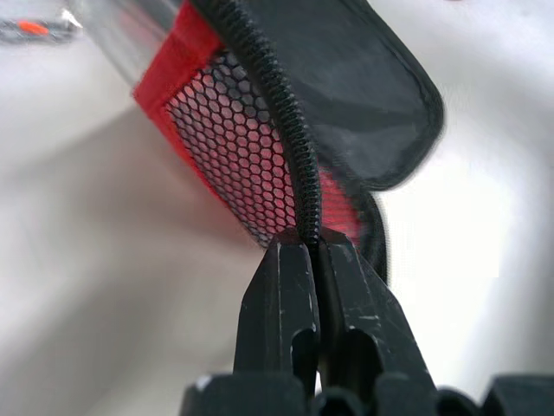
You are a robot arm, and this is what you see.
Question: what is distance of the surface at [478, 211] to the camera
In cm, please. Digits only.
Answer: 23.3

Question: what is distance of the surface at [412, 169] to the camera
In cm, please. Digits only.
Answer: 23.1

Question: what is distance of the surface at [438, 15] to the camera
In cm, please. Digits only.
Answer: 33.3

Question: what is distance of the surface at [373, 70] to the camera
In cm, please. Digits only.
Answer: 26.3

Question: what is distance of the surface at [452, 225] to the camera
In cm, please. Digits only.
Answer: 22.1

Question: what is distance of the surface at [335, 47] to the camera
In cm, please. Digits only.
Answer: 26.3

